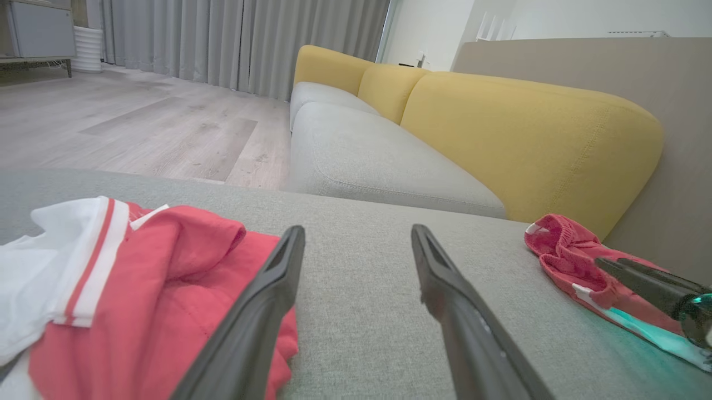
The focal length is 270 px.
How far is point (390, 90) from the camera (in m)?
1.810
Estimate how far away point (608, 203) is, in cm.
70.4
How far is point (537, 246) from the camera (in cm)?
38.7
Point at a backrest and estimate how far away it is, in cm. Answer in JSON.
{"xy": [557, 143], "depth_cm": 68.8}
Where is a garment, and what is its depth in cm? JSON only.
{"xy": [567, 248], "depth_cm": 33.5}
